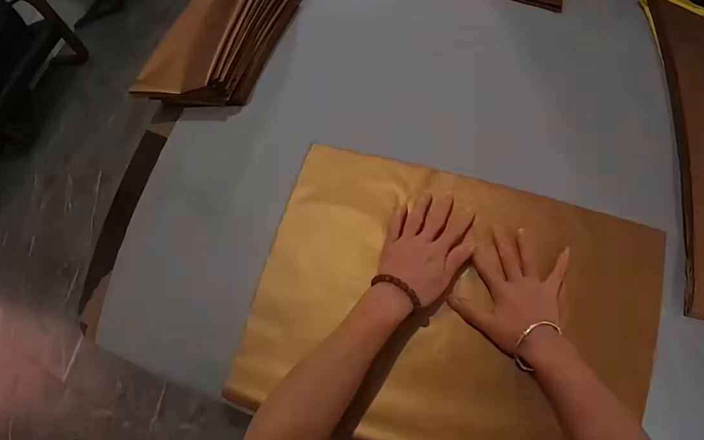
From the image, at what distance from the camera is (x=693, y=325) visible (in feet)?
1.147

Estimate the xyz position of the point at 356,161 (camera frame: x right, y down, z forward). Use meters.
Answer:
(0.005, -0.076, 0.517)

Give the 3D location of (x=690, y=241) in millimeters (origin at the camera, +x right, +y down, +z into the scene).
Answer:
(452, 20, 387)

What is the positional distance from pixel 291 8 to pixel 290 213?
408 mm

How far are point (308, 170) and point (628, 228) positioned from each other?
1.429ft

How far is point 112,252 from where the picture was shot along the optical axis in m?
0.535

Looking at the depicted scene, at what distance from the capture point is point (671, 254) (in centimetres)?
39.2

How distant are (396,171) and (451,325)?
204 mm

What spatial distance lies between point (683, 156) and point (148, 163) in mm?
851

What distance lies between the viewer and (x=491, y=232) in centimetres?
45.0

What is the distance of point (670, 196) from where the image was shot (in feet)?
1.388

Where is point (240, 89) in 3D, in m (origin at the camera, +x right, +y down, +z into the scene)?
(-0.181, -0.203, 0.581)

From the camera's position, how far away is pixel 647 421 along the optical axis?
0.328 meters

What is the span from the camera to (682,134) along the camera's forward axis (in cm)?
44.6

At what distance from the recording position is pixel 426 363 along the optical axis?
0.414m

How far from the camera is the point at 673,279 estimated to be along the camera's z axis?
0.381 m
